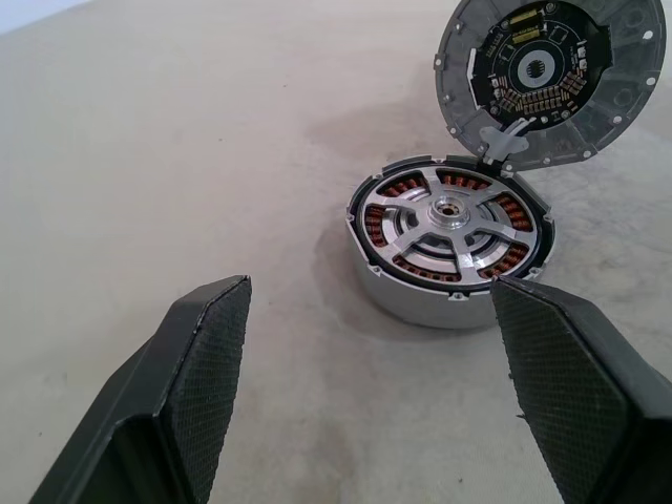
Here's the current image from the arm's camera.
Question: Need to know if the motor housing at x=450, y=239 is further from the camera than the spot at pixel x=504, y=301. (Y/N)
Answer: Y

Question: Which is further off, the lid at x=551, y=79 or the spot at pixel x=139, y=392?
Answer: The lid at x=551, y=79

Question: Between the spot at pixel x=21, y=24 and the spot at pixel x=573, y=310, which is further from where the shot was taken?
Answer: The spot at pixel x=21, y=24

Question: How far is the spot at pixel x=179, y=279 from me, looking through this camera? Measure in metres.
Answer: 0.188 m

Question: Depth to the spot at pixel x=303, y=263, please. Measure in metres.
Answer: 0.189 m

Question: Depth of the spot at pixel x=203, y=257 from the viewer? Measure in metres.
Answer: 0.196 m

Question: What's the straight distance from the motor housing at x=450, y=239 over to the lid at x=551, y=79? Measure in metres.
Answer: 0.075 m

